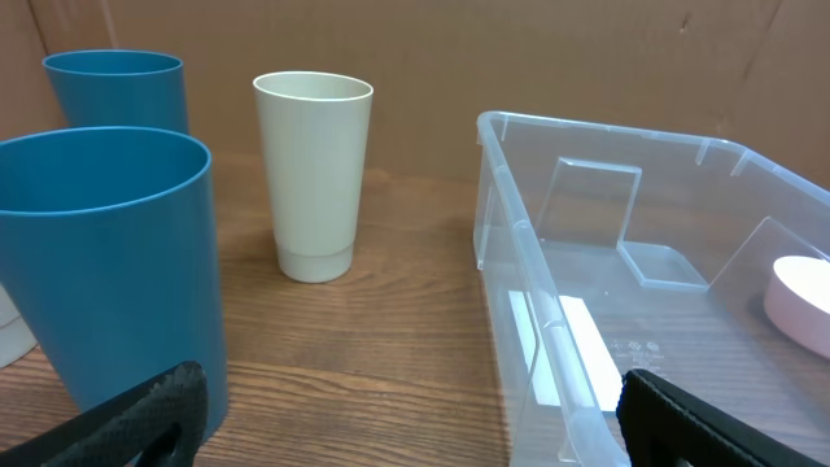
Q1. Drag the blue cup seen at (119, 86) horizontally toward the nearest side edge of the frame. Which of its sides is at the back, right or left?
A1. Right

Q2. With pixel x growing to the right, is the gripper's x-coordinate smaller or larger than the blue cup's in the camera image?
A2. Larger

